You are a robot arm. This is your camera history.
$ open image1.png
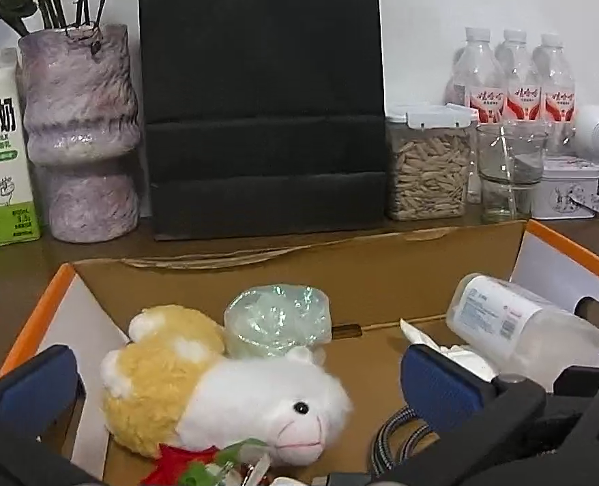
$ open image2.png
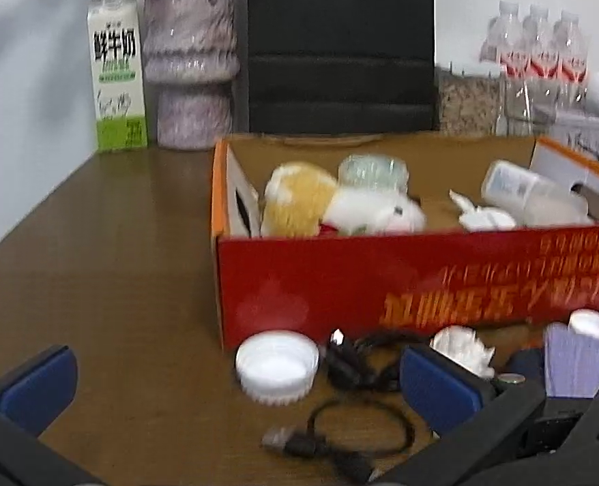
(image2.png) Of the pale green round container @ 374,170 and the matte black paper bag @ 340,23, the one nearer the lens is the pale green round container.
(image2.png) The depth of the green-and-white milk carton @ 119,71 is 650 mm.
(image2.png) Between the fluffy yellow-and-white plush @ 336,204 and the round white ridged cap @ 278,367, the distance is 151 mm.
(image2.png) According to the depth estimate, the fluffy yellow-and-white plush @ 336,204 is 362 mm from the camera.
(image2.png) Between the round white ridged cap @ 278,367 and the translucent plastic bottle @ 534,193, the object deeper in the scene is the translucent plastic bottle.
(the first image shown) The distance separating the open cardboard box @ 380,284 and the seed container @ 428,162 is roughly 258 mm.
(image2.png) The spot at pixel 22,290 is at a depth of 333 mm.
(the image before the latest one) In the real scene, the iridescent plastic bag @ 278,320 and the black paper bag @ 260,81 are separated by 315 mm, point to point.
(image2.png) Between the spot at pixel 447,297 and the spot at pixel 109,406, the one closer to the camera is the spot at pixel 109,406.
